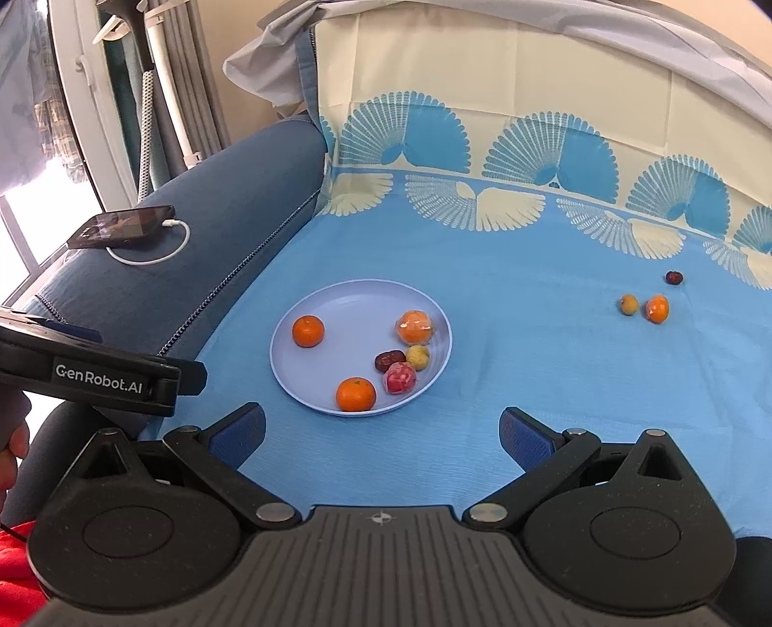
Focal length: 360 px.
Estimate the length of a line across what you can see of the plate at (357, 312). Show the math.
Actual size ≈ 19.9 cm
Opposite edges: (271, 366), (451, 330)
Size in the image = sqrt((451 - 271)^2 + (366 - 330)^2) = 184 px
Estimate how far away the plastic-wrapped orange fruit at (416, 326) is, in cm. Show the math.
Actual size ≈ 4.2 cm
Opposite edges: (395, 328), (432, 326)
Size in the image = sqrt((432 - 395)^2 + (328 - 326)^2) = 37 px
Depth = focal length * actual size / size in the image = 360 * 4.2 / 37 = 40.9 cm
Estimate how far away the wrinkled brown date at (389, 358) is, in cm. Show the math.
Actual size ≈ 3.2 cm
Opposite edges: (375, 366), (402, 352)
Size in the image = sqrt((402 - 375)^2 + (366 - 352)^2) = 30 px
Depth = focal length * actual size / size in the image = 360 * 3.2 / 30 = 38.4 cm
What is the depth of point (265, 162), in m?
0.549
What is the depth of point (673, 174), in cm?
49.6
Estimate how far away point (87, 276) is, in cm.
30.5
